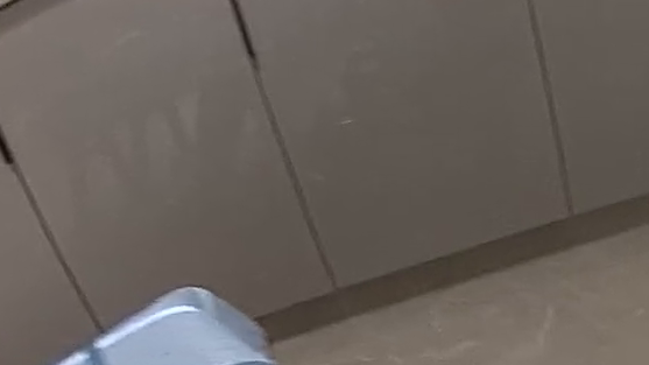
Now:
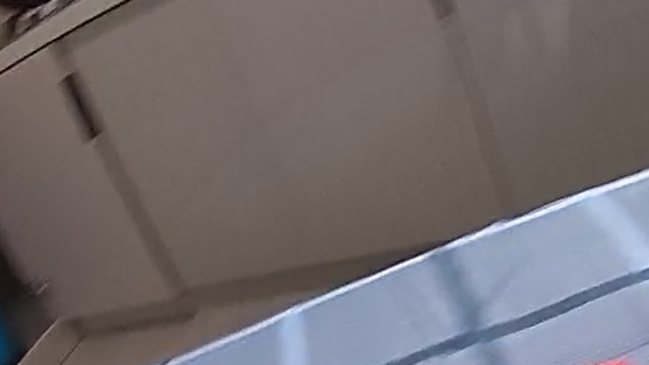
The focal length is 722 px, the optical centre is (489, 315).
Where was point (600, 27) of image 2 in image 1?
[155, 148]
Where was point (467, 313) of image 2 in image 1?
out of view
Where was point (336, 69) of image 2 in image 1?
out of view
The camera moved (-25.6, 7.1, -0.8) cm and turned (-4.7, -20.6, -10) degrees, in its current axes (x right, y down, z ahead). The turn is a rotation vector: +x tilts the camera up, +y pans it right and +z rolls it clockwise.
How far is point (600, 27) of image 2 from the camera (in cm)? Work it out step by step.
Match in image 1: (155, 148)
Lens distortion: too large to triangulate
Depth: about 109.7 cm
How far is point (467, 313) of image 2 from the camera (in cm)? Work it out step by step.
Match in image 1: out of view, so can't triangulate
Depth: about 40.3 cm
